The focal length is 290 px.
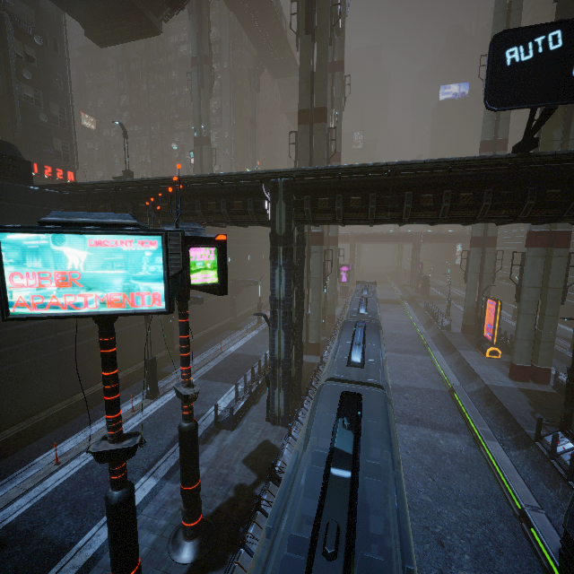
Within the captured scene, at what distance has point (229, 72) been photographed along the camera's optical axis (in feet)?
173

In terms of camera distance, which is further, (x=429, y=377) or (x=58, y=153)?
(x=58, y=153)

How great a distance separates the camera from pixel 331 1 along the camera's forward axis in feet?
66.5

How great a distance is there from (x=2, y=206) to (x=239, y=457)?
1592 centimetres

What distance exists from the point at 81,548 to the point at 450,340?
2997 cm

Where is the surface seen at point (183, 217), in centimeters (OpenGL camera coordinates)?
(-518, 348, -1435)

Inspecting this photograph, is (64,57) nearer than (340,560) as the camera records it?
No

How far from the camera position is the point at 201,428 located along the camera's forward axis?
47.2ft

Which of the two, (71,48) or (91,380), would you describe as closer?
(91,380)

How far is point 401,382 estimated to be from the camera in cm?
2180

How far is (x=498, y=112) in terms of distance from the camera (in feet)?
87.4

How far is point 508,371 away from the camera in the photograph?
2133 centimetres

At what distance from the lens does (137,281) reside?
505 cm

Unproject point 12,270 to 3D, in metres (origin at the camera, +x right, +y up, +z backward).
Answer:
(-4.40, 0.27, -4.59)

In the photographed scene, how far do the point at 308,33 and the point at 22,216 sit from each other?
21.5 meters

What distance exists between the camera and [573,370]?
12984 mm

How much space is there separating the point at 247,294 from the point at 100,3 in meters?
31.0

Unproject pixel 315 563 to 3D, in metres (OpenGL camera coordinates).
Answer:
(0.36, -3.48, -3.61)

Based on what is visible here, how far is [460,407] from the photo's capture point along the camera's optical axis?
18.1m

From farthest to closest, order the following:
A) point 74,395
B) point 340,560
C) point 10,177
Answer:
point 74,395 > point 10,177 > point 340,560

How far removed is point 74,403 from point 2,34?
26.9m

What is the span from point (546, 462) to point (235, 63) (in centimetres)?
6900

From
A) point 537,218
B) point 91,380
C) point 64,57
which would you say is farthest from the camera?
point 64,57
